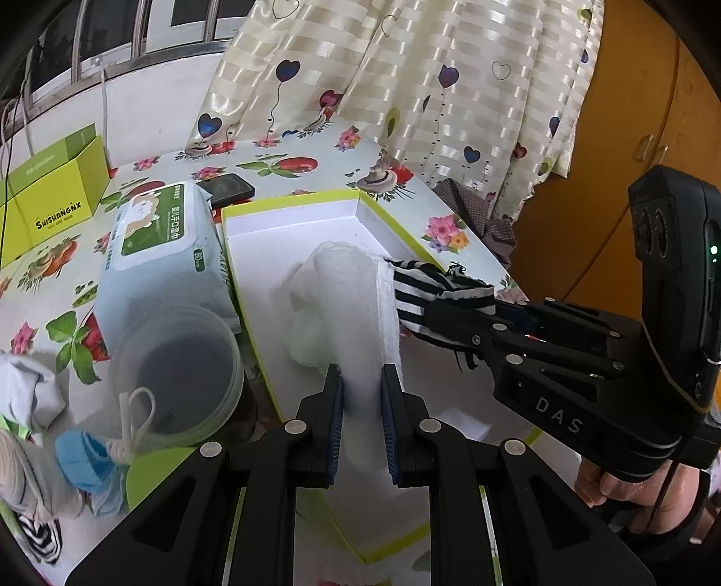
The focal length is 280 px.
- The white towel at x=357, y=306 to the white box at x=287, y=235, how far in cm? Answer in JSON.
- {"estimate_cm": 17.6}
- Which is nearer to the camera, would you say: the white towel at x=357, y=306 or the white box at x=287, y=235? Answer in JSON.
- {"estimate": "white towel"}
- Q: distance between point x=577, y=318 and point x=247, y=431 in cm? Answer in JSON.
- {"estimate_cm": 20.3}
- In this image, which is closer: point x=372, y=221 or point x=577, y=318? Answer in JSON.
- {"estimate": "point x=577, y=318"}
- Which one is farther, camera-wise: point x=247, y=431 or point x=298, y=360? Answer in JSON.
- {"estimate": "point x=298, y=360"}
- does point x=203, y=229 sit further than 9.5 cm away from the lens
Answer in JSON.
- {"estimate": true}
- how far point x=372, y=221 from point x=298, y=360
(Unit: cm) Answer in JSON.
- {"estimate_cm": 17.7}
